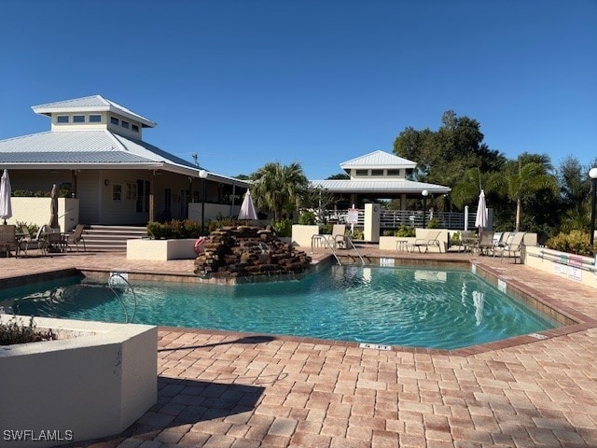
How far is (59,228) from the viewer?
16.7 metres

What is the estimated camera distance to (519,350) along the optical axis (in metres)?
5.25

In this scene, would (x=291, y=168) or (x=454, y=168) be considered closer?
(x=291, y=168)

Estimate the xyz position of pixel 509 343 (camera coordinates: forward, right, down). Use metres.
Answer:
(5.52, 2.71, 1.52)

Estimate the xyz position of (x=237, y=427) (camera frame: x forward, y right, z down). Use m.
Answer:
(3.17, -0.45, 1.49)

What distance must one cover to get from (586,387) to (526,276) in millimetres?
8237

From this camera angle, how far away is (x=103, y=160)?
60.4 ft

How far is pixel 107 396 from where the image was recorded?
9.56 feet

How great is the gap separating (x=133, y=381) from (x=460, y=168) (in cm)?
3885

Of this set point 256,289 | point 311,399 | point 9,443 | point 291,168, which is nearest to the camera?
point 9,443

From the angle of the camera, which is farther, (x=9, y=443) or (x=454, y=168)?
(x=454, y=168)

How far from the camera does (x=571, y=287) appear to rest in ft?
32.7

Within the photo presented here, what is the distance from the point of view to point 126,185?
70.3 ft

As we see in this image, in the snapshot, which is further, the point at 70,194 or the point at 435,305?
the point at 70,194

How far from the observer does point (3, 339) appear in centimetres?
308

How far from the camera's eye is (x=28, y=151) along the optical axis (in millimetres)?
20750

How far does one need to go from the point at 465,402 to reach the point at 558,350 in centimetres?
237

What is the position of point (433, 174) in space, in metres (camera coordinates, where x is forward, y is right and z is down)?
(40.38, 12.63, -4.68)

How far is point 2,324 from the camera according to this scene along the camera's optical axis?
10.6 feet

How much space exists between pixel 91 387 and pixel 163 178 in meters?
22.8

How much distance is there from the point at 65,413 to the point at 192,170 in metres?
18.4

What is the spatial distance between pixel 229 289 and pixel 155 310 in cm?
252

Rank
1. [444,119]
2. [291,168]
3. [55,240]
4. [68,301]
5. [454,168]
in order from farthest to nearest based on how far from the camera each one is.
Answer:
[444,119] > [454,168] > [291,168] > [55,240] > [68,301]
